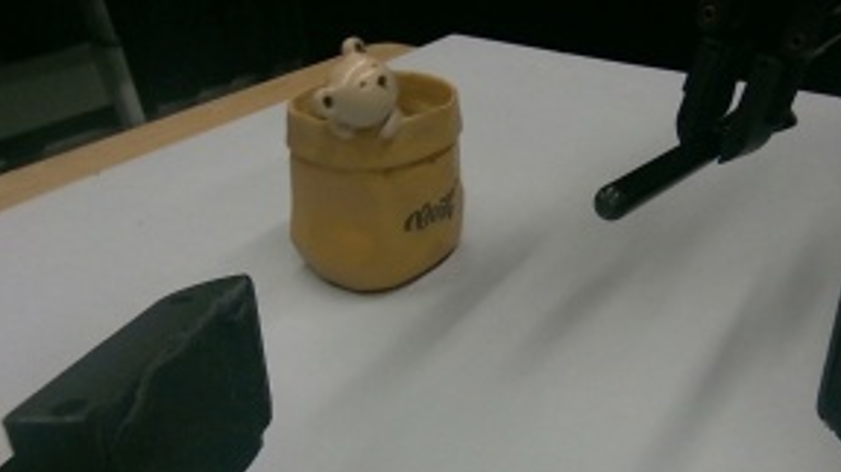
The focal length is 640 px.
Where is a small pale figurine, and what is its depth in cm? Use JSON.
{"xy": [358, 98], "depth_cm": 23.7}
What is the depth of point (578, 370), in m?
0.26
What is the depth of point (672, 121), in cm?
48.5
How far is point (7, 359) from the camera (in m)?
0.26
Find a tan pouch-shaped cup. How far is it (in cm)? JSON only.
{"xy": [376, 189], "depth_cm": 26.7}
